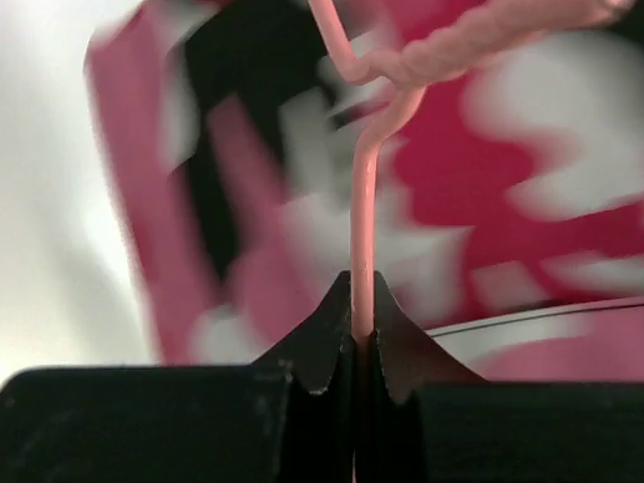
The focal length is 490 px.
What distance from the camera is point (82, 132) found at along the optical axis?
0.378m

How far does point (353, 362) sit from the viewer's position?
0.091 metres

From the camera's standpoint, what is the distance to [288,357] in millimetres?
86

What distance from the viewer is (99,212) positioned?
38.5cm

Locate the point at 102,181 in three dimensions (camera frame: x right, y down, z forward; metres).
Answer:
(-0.169, -0.047, 0.386)

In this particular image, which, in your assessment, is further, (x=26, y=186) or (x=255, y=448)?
(x=26, y=186)

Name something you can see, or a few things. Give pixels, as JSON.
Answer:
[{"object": "pink wire hanger", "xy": [361, 208]}]

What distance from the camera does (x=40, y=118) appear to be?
0.360 m

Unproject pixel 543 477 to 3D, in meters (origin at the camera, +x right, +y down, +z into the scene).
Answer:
(0.014, 0.015, 0.029)

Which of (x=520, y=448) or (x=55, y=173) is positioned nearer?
(x=520, y=448)

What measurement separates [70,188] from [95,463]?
385 mm

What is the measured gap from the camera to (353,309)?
11.2 cm

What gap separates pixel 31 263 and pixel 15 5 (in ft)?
0.600

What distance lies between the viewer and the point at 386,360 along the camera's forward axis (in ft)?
0.274

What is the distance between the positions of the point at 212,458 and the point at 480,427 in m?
0.017

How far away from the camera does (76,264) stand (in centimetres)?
37.6

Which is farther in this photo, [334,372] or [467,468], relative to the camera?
[334,372]

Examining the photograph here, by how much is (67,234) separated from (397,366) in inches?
13.97
